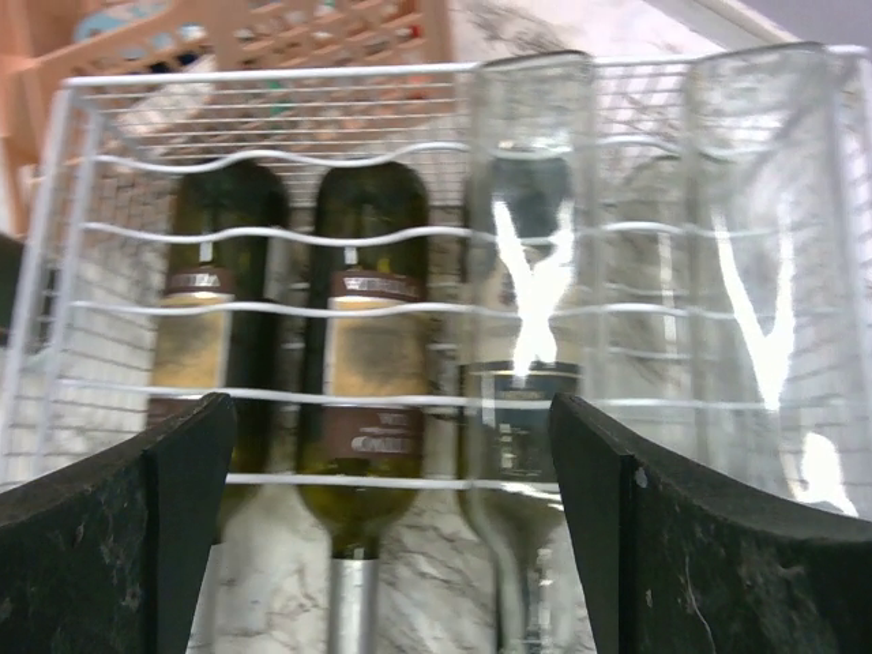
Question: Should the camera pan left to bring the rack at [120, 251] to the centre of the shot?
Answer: yes

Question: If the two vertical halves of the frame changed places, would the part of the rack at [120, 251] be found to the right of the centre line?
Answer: yes

